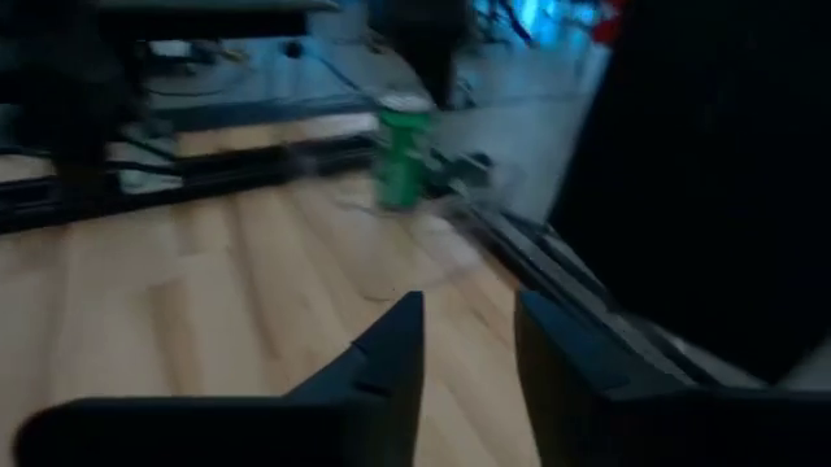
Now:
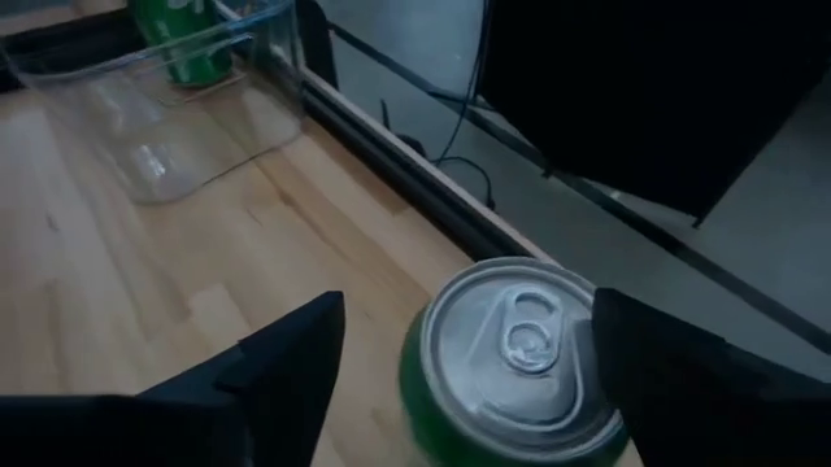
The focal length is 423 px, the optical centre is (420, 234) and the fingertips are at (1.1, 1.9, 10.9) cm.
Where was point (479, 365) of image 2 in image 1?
out of view
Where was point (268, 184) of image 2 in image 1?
[462, 300]
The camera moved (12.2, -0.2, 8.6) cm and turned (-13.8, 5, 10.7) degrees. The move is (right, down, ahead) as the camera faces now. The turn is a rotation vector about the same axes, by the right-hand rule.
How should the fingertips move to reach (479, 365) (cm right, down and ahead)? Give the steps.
In image 1: out of view, so can't triangulate
Depth ≈ 9.8 cm
Right of the camera = (x - centre x) · depth / focal length = (479 - 420) · 9.8 / 423 = 1.4 cm
Down from the camera = (y - centre y) · depth / focal length = (365 - 234) · 9.8 / 423 = 3.0 cm
From the fingertips = (right, down, depth) - fingertips = (1.4, 3.0, 9.8) - (1.1, 1.9, 10.9) = (0.3, 1.1, -1.1) cm
Is that point where the fingertips would close? yes
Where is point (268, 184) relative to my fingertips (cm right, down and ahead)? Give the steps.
In image 1: (462, 300)
Lens distortion: small
Without the rotation = (462, 300) rotated by (13.8, -5, -10.7) degrees = (427, 193)
Shift in x = 427 - 268 = 159 px
Pixels from centre = 427 - 420 = 7 px
Depth = (focal length · move right - pixels from centre · move ahead) / shift = (423 · 12.2 - 7 · 8.6) / 159 = (5160.6 - 60.2) / 159 = 5100.4 / 159 = 32.1 cm
Right of the camera = (x - centre x) · depth / focal length = (268 - 420) · 32.1 / 423 = -11.5 cm
Down from the camera = (y - centre y) · depth / focal length = (184 - 234) · 32.1 / 423 = -3.8 cm
From the fingertips = (right, down, depth) - fingertips = (-11.5, -3.8, 32.1) - (1.1, 1.9, 10.9) = (-12.6, -5.7, 21.2) cm
Is that point where the fingertips would close? no
